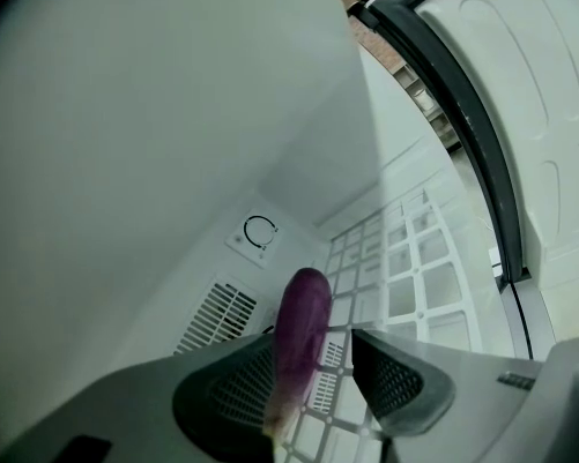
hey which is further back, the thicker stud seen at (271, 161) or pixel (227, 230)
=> Not in view
Point to a slatted vent.
=> (221, 308)
Give the pixel coordinates of a round dial.
=> (258, 229)
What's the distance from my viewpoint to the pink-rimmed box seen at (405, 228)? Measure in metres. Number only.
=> Not in this picture
